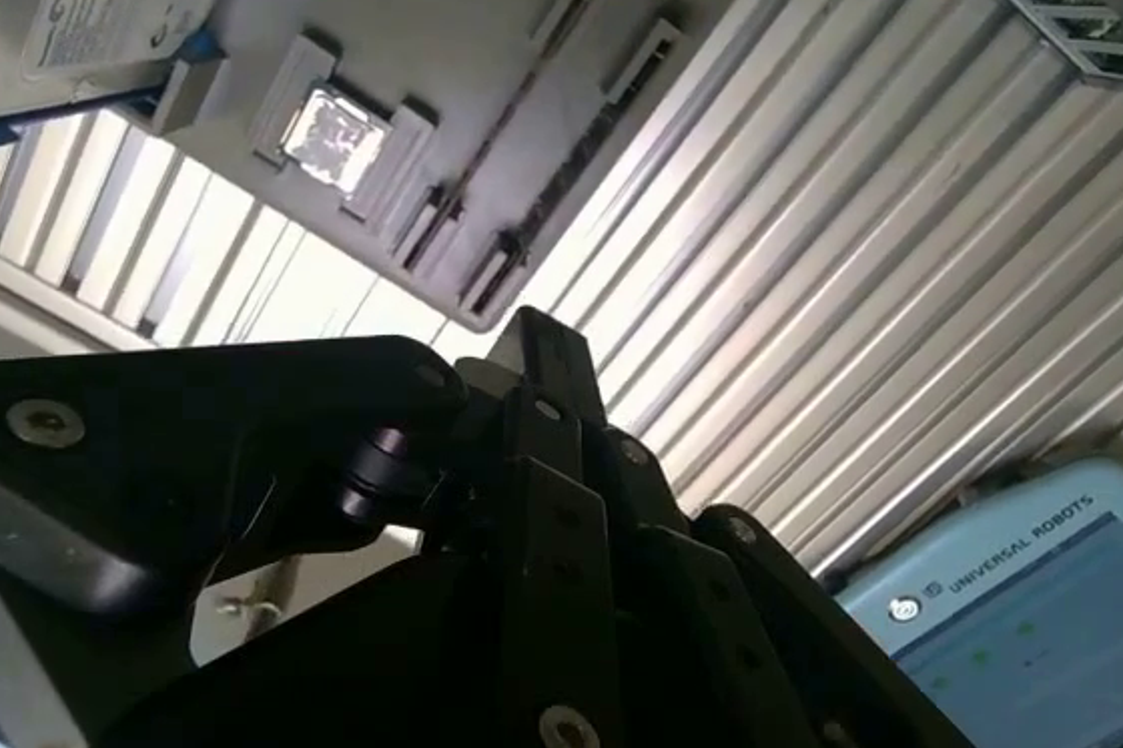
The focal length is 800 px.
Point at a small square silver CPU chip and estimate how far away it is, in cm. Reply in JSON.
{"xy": [335, 137], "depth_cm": 32.7}
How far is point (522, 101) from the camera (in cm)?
32.8
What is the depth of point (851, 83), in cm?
32.9
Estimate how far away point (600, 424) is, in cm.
13.2
